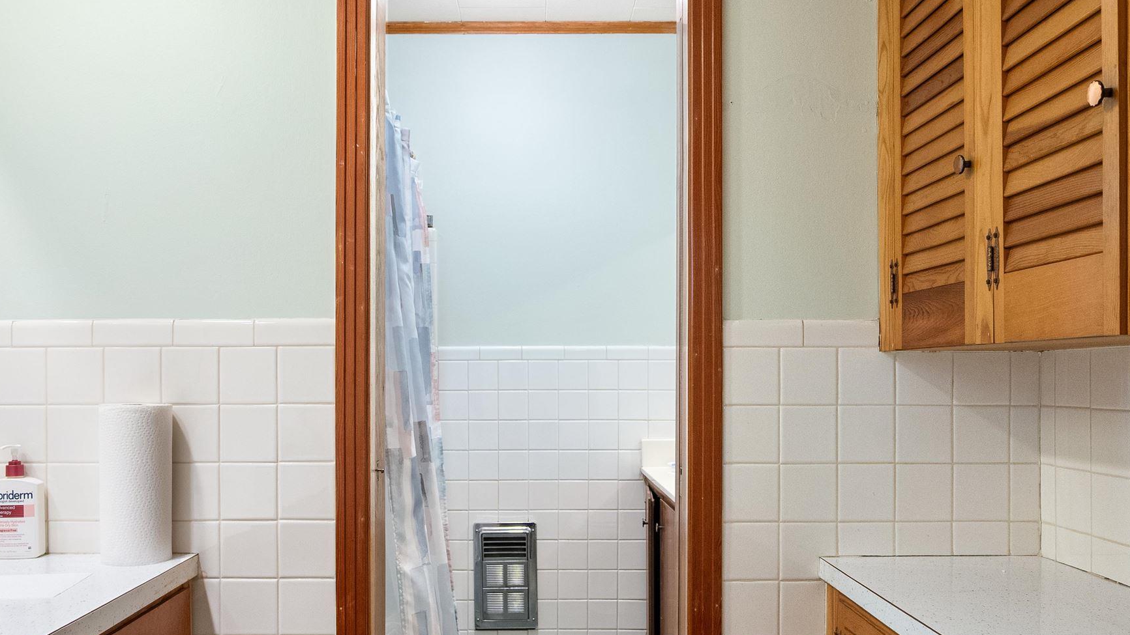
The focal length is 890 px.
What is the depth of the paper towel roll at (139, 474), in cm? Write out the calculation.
Opposite edges: (135, 403), (135, 564)
Actual size ≈ 29.5 cm
Size in pixels = 564 - 403 = 161 px
Distance = focal length · actual size / size in pixels = 890 · 29.5 / 161 = 163.1 cm
